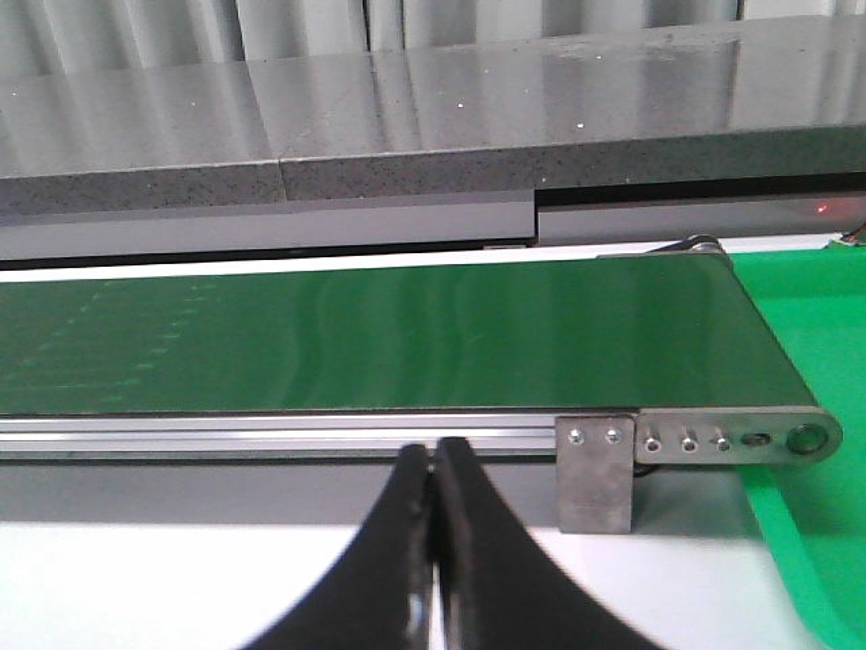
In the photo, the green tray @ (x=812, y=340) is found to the right of the gripper.
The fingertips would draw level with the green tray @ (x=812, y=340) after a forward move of twenty-nine centimetres.
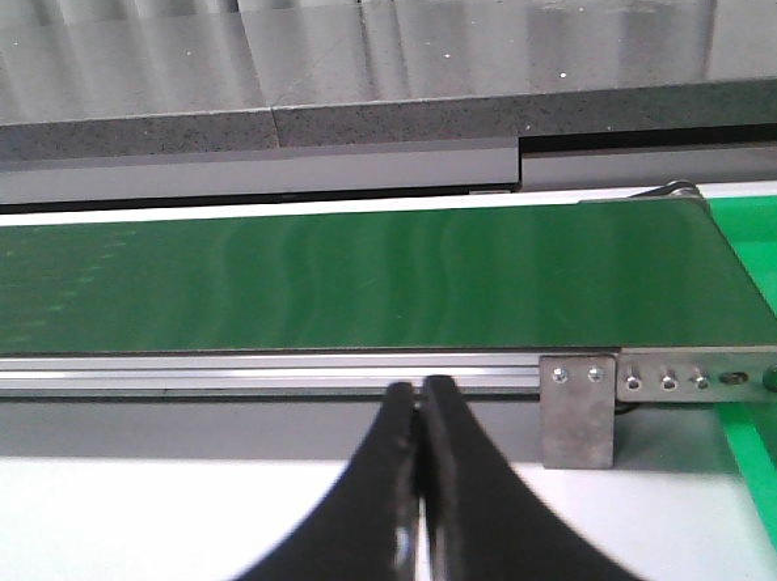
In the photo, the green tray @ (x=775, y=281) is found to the right of the gripper.
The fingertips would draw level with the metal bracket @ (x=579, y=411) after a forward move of fifteen centimetres.
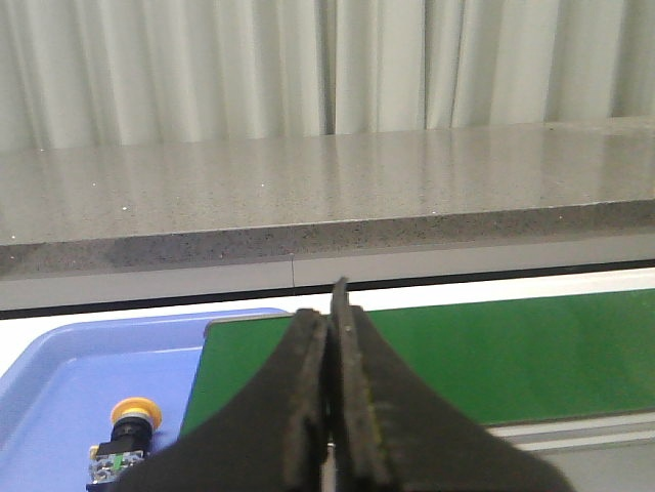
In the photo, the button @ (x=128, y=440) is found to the left of the gripper.
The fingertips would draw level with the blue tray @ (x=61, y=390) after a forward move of twenty-nine centimetres.
